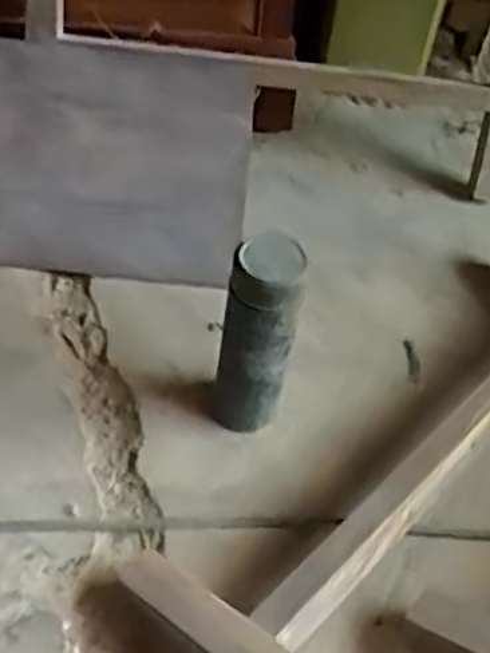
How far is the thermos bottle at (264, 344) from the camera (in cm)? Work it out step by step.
Endpoints: (277, 231), (234, 432)
Real size ≈ 20.1 cm
Size in pixels = √((277 − 234)² + (432 − 231)²) = 206 px
Focal length ≈ 860 px
Distance from the camera = focal length × real size / size in pixels = 860 × 20.1 / 206 = 83.9 cm
